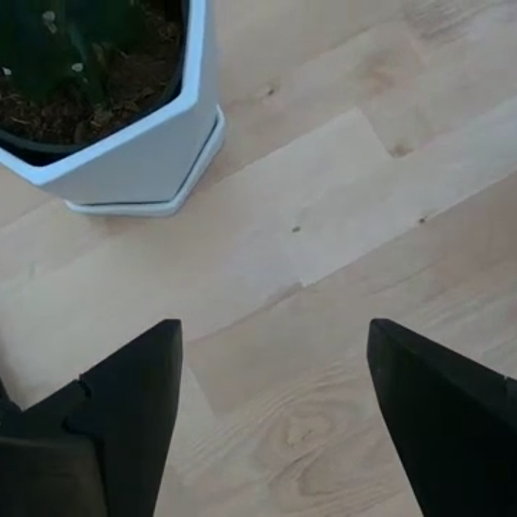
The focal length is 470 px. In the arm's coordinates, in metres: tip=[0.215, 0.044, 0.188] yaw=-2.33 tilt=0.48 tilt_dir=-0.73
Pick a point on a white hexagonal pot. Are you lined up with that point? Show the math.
White hexagonal pot: at (132, 177)
Going straight down, the gripper lands at: (258, 331)
Error right in the image ≈ -0.067 m
Error up in the image ≈ 0.079 m
Image right, in the arm's axes = (cos(yaw), sin(yaw)) = (cos(-2.33), sin(-2.33)) = (-0.688, -0.725)
Image up, in the arm's axes = (-sin(yaw), cos(yaw)) = (0.725, -0.688)
Move = error right × image right + error up × image up = -0.067 × (-0.688, -0.725) + 0.079 × (0.725, -0.688) = (0.103, -0.006) m
Target = tip + move = (0.215, 0.044) + (0.103, -0.006) = (0.318, 0.038) m
Distance to move = √(0.103² + (-0.006)²) = 0.103 m
Lined up (within 0.02 m)? 0.103 ≥ 0.02, so no
